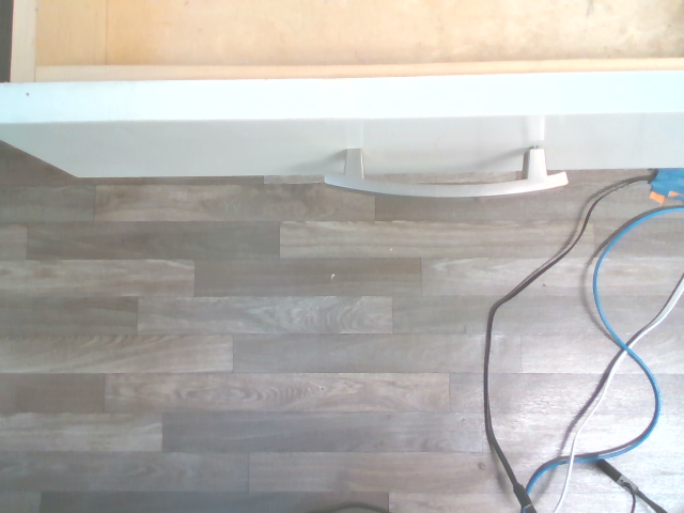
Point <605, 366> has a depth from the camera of 1110 mm.
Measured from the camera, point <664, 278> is 1116 mm away.
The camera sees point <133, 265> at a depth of 1146 mm.
